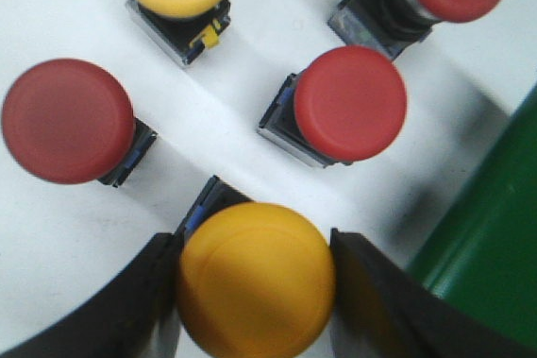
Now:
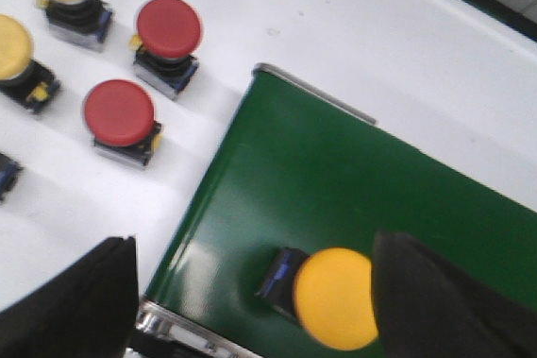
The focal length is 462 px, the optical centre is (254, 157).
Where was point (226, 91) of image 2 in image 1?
[447, 68]
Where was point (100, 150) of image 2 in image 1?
[269, 133]
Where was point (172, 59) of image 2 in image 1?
[433, 22]
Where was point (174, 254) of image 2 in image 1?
hidden
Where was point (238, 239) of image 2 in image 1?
hidden
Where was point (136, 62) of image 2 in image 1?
[344, 6]
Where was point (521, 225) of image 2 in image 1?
out of view
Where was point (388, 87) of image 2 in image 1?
out of view
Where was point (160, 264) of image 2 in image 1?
hidden
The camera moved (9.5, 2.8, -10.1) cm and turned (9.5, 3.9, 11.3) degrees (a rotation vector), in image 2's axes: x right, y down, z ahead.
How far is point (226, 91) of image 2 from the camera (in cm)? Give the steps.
Same point in image 1: (447, 68)
Lens distortion: small
With the camera's turn undone = (447, 68) rotated by (-9.5, -3.9, -11.3) degrees = (394, 115)
Parallax in x = 394 − 226 = 168 px
Pixels from centre = 394 − 254 = 140 px
Depth = (focal length × move right − pixels from centre × move ahead) ÷ parallax = (462 × 9.5 − 140 × (-10.1)) ÷ 168 = (4389 − (-1414)) ÷ 168 = 5803 ÷ 168 = 34.5 cm
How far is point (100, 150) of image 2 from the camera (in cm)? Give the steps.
Same point in image 1: (269, 133)
Lens distortion: small
With the camera's turn undone = (269, 133) rotated by (-9.5, -3.9, -11.3) degrees = (240, 210)
Parallax in x = 240 − 100 = 140 px
Pixels from centre = 240 − 254 = -14 px
Depth = (focal length × move right − pixels from centre × move ahead) ÷ parallax = (462 × 9.5 − (-14) × (-10.1)) ÷ 140 = (4389 − 141.4) ÷ 140 = 4247.6 ÷ 140 = 30.3 cm
